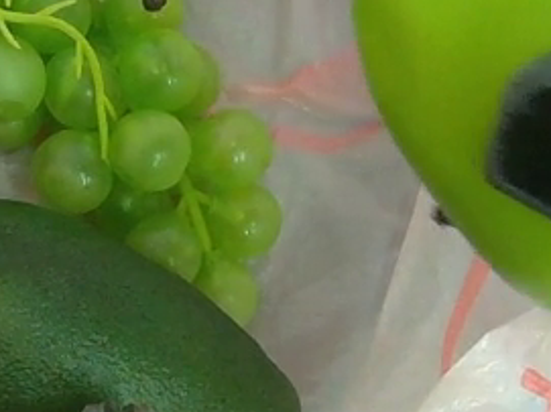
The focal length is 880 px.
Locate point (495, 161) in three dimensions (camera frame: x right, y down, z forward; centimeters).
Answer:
(2.0, -0.4, 8.7)

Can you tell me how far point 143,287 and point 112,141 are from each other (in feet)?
0.132

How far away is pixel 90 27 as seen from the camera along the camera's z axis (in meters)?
0.198

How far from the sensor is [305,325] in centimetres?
21.8

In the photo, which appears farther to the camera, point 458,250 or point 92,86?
point 458,250

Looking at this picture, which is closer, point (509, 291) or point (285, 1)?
point (509, 291)

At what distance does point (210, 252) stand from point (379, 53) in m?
0.111

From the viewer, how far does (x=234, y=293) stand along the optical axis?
0.203m

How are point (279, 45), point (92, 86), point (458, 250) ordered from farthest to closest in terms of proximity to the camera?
point (279, 45), point (458, 250), point (92, 86)

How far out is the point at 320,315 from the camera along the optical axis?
220 mm

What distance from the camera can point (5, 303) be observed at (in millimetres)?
153

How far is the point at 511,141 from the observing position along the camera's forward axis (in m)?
0.085

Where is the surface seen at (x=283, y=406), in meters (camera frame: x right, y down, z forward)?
(0.001, 0.041, 0.178)

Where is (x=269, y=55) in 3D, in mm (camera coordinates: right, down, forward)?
(-3, -39, 240)

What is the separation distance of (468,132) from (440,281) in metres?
0.122

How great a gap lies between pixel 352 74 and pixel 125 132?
76 millimetres

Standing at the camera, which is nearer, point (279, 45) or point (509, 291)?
point (509, 291)

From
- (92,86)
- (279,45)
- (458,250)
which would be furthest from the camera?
(279,45)

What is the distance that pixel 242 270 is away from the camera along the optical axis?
0.208m

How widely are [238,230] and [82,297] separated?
0.054 metres

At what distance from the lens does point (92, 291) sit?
0.161m

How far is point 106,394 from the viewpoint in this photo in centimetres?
15.4
